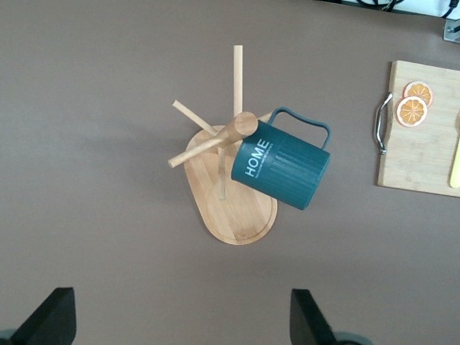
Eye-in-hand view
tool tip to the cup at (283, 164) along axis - 25.1 cm
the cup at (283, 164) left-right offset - right: 9.7 cm
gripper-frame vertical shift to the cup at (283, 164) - up: 5.0 cm
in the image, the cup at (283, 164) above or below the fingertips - above
